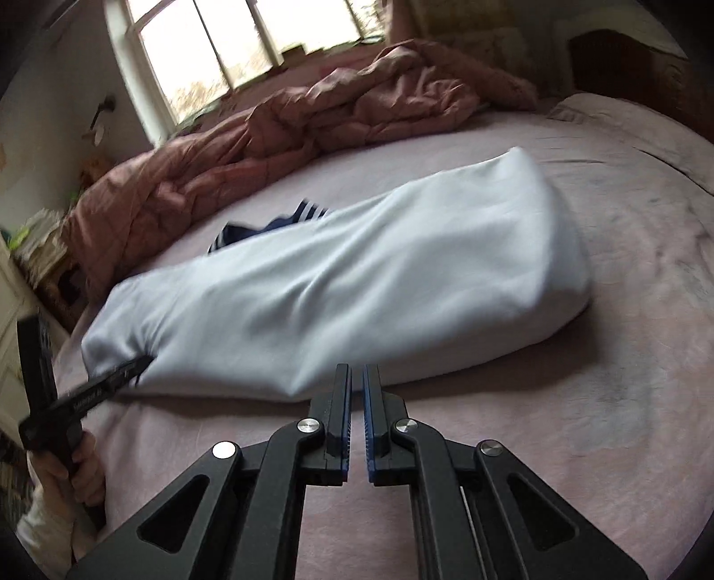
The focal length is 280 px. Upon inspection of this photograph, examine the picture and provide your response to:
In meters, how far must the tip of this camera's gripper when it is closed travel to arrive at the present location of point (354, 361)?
0.021

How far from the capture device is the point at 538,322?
11.6cm

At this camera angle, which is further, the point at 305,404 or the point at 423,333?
the point at 305,404

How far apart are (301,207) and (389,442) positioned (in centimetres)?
33.3

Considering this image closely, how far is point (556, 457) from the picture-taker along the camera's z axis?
0.088 m

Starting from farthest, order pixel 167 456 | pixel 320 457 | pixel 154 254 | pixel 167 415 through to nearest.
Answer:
pixel 154 254
pixel 167 415
pixel 167 456
pixel 320 457

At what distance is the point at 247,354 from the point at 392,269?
0.366 ft

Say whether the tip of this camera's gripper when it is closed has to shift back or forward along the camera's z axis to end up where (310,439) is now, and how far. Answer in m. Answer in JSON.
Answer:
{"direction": "back", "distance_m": 0.057}

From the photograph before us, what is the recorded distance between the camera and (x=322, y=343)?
0.168m

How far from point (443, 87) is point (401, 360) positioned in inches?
28.71

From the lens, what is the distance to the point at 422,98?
1.715 feet

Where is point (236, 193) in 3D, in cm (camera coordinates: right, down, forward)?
(-28.8, -25.8, 58.0)

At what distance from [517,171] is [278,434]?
20.9 centimetres

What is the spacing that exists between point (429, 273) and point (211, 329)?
0.168 meters

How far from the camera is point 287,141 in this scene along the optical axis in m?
0.611

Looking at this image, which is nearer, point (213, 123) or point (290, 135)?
point (290, 135)

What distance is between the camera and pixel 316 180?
1.610 ft

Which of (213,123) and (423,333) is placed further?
(213,123)

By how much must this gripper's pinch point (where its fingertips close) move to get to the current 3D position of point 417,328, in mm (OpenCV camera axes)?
(31, -22, 12)

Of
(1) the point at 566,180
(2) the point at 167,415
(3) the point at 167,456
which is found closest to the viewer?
(3) the point at 167,456

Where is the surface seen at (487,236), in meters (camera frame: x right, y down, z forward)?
(0.079, -0.039, 0.149)

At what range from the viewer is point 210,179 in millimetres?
563

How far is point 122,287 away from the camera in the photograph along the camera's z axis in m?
0.323

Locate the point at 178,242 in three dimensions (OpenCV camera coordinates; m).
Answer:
(-0.420, -0.137, 0.539)

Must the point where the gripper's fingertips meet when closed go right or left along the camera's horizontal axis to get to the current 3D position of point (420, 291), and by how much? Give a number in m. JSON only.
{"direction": "right", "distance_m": 0.036}

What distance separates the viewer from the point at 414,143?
50.2cm

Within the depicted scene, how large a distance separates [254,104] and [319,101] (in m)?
0.712
